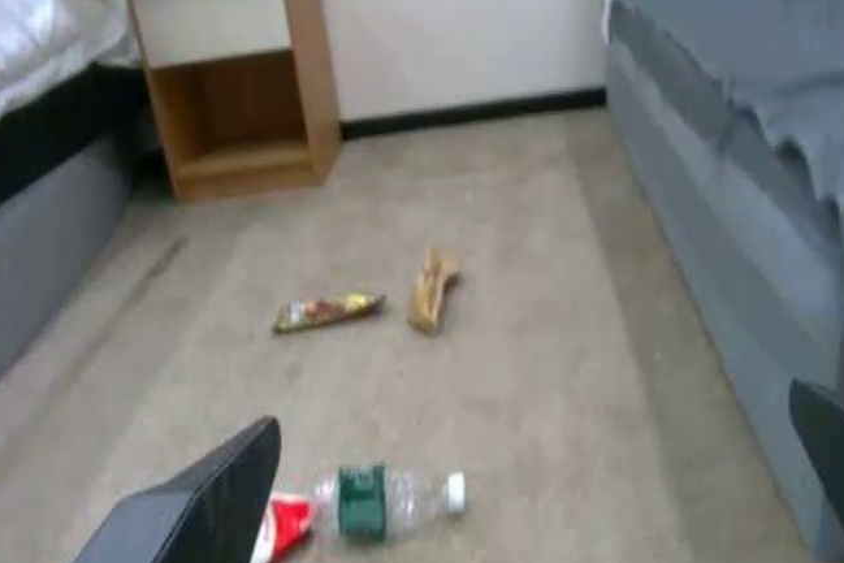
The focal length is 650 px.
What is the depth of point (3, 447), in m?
0.975
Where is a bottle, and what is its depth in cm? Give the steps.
Pixel: (367, 503)
Opposite edges: (314, 502), (464, 502)
Size in pixels = 464 - 314 = 150 px
Physical size ≈ 17.5 cm
Distance from the camera = focal length * physical size / size in pixels = 650 * 17.5 / 150 = 75.8 cm
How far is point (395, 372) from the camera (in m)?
1.010
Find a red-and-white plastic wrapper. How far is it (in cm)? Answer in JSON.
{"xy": [289, 512], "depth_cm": 75.1}
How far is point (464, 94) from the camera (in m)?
1.949
